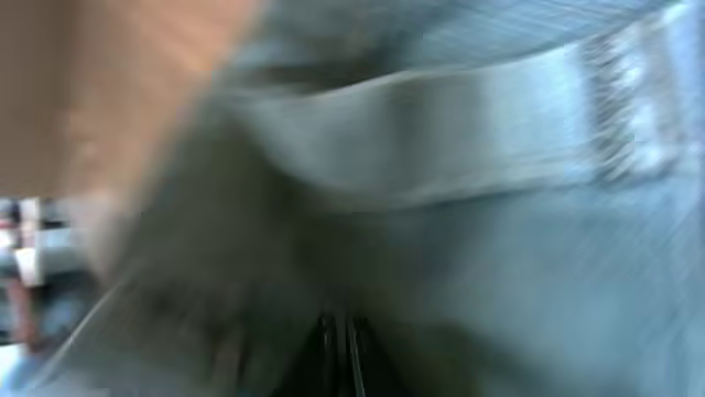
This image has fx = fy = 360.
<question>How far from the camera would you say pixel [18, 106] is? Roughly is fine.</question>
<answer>0.57 metres, roughly.</answer>
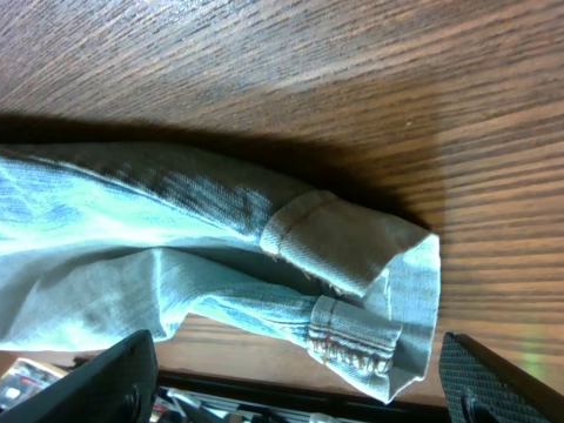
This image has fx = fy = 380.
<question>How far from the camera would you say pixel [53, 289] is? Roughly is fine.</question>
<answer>0.23 metres, roughly.</answer>
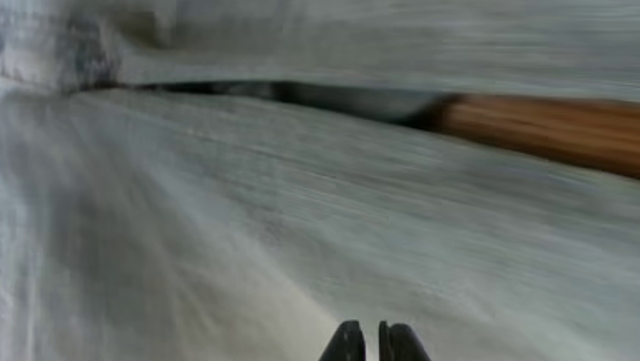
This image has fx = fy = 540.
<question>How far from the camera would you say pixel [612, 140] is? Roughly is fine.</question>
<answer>0.13 metres, roughly.</answer>
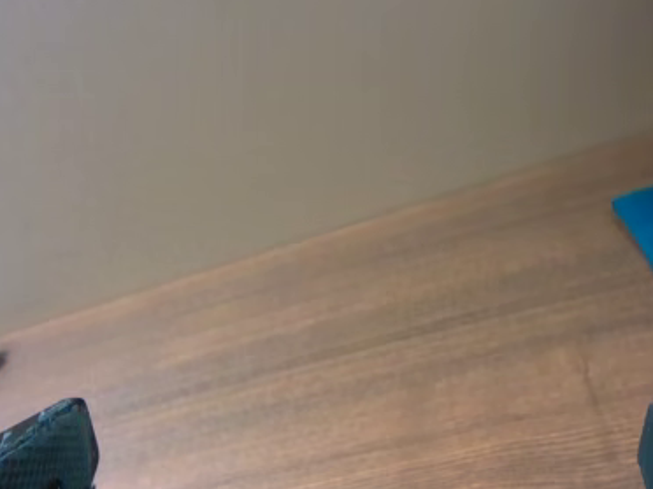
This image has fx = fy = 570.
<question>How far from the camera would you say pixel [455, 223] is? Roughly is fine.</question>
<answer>0.54 metres, roughly.</answer>
